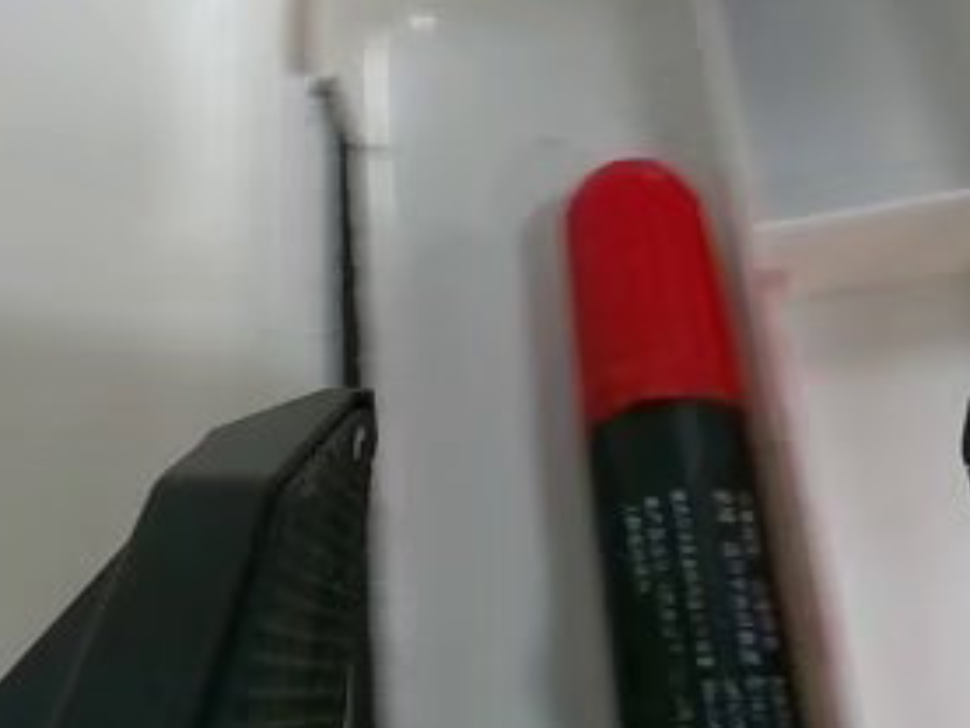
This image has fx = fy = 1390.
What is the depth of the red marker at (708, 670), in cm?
13.5
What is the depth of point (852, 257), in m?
0.15
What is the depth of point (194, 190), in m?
0.15
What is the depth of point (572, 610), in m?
0.15
